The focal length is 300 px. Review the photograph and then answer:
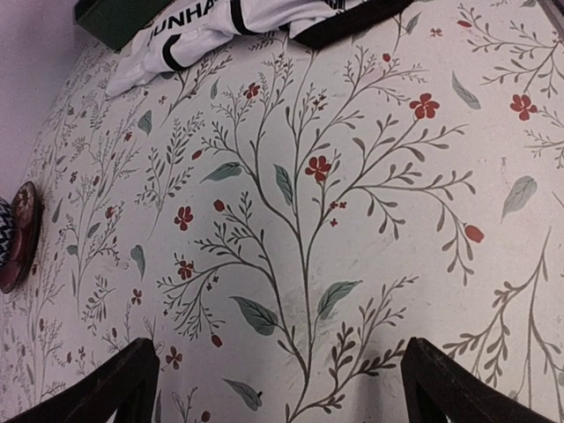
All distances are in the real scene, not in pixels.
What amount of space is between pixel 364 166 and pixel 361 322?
81mm

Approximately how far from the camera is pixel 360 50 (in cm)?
18.5

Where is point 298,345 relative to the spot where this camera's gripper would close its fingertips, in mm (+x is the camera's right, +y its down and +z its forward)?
(9, 18, 46)

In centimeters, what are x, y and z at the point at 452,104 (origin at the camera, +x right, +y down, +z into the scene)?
(10.0, -5.9, 14.7)

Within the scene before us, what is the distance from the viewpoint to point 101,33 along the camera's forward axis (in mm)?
322

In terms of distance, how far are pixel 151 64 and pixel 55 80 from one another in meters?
0.37

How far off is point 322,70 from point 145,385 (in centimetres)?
20.4

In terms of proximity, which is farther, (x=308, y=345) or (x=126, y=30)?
(x=126, y=30)

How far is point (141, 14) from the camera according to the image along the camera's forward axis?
33.9 centimetres

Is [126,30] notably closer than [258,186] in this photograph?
No

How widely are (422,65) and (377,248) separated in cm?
12.1

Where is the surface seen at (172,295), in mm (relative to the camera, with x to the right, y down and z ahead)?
(-69, 57, 180)

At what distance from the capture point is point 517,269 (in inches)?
4.28

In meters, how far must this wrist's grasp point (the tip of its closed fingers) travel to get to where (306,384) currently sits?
0.05

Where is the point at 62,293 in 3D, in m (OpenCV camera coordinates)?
(-0.214, 0.086, 0.235)

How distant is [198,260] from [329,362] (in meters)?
0.10

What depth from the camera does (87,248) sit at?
0.23 metres

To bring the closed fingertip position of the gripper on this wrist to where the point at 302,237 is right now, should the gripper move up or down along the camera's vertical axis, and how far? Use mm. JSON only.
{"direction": "up", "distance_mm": 36}

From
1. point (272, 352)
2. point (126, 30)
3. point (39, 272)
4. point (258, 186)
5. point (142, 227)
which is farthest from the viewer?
point (126, 30)

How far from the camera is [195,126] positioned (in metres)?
0.22

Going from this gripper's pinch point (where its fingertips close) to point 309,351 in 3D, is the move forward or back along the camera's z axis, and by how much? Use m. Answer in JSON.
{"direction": "forward", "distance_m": 0.043}

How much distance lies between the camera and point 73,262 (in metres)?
0.24

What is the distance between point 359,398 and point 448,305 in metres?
0.06

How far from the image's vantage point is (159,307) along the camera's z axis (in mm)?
181

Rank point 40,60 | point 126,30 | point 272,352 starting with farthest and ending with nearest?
point 40,60, point 126,30, point 272,352

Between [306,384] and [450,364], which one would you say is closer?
[450,364]

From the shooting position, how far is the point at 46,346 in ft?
0.74
